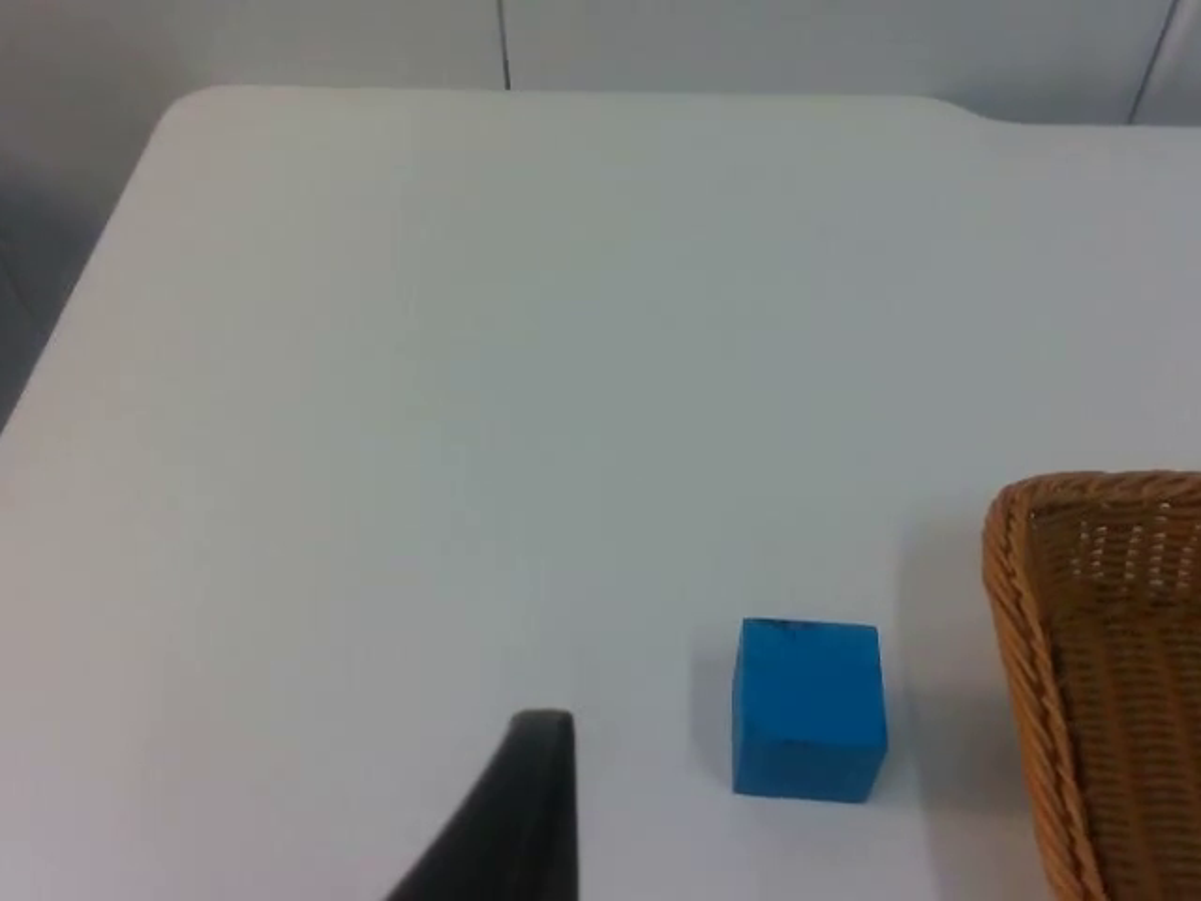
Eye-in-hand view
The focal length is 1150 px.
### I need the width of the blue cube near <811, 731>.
It measures about 2.0 inches.

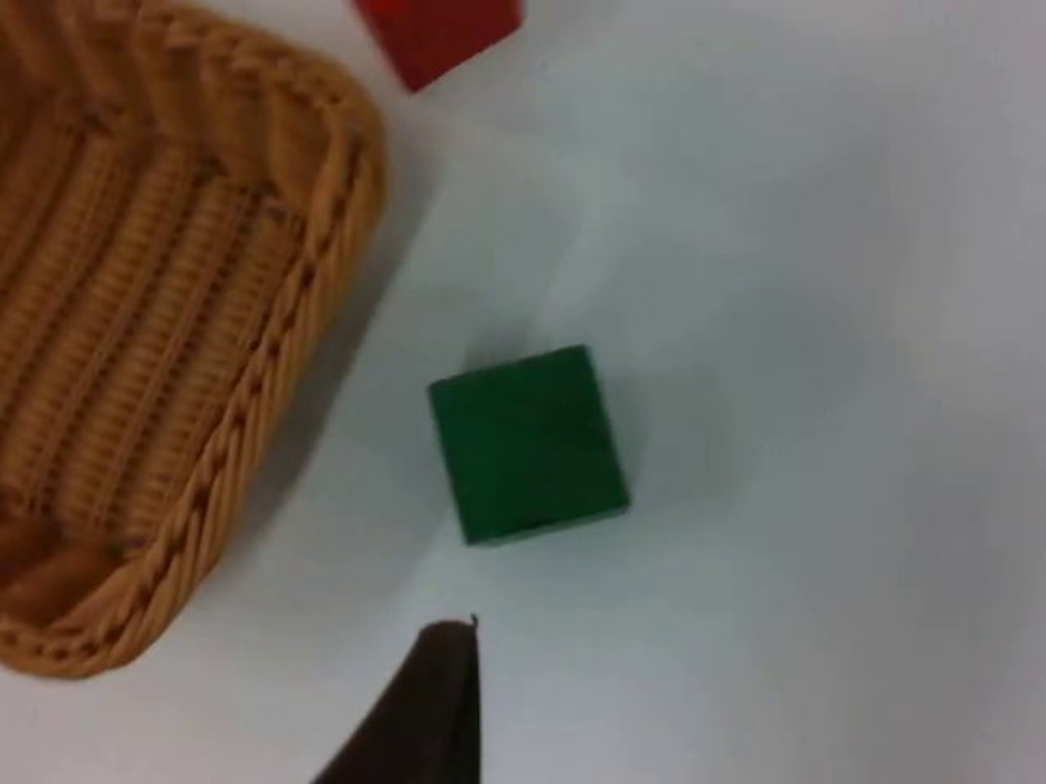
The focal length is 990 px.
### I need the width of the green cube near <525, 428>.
It measures about 1.9 inches.

